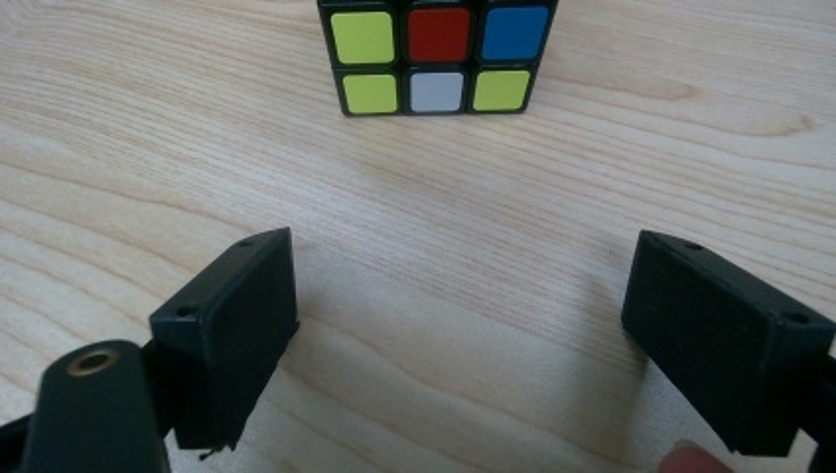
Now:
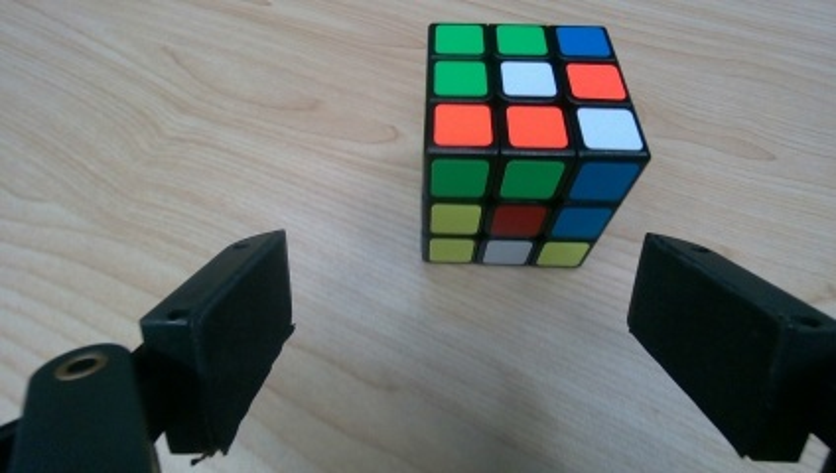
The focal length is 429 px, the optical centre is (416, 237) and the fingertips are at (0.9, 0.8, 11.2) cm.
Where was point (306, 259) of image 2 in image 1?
[211, 123]
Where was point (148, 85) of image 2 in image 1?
out of view
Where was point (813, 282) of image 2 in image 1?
[785, 115]
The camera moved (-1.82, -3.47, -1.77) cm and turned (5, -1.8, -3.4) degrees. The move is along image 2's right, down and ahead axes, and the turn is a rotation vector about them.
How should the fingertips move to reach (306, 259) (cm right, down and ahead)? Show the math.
Match in image 1: (211, 123)
Lens distortion: small
With the camera's turn undone = (211, 123) rotated by (-5, 1.8, 3.4) degrees = (237, 152)
Disparity in y = 152 − 259 = -107 px
Pixels from centre = 152 − 237 = -85 px
Depth = (focal length × move down − pixels from centre × move ahead) / disparity = (429 × (-3.47) − (-85) × (-1.77)) / (-107) = (-1488.63 − 150.45) / (-107) = -1639.08 / (-107) = 15.3 cm
Right of the camera = (x − centre x) × depth / focal length = (306 − 416) × 15.3 / 429 = -3.9 cm
Down from the camera = (y − centre y) × depth / focal length = (259 − 237) × 15.3 / 429 = 0.8 cm
Offset = (right, down, depth) − fingertips = (-3.9, 0.8, 15.3) − (0.9, 0.8, 11.2) = (-4.8, 0.0, 4.1) cm
Between the fingers? no
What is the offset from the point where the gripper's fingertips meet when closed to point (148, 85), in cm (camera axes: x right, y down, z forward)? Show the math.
Match in image 1: out of view, so can't triangulate
Depth by eye ≈ 20.3 cm
Right of the camera ≈ -12.8 cm
Down from the camera ≈ -7.3 cm
Offset = (right, down, depth) − fingertips = (-12.8, -7.3, 20.3) − (0.9, 0.8, 11.2) = (-13.7, -8.1, 9.1) cm
Between the fingers? no
